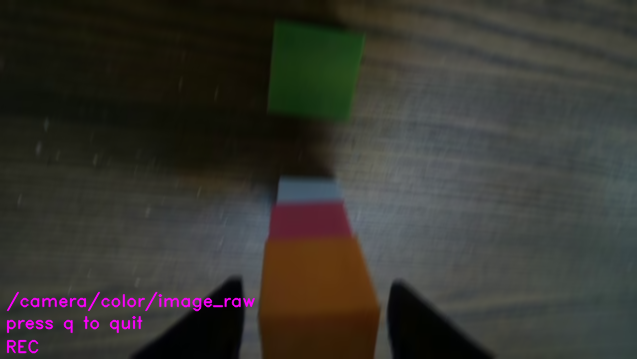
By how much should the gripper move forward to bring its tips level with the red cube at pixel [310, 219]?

~1.6cm.

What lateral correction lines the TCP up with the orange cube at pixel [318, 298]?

Right by 0.2cm.

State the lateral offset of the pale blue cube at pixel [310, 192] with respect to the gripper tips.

Left by 0.2cm.

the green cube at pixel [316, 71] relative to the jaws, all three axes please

Right by 0.0cm; up by 6.2cm; forward by 2.9cm.

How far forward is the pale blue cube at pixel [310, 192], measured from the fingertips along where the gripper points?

~4.4cm.

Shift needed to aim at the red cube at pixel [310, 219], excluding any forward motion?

Left by 0.1cm; up by 1.8cm.

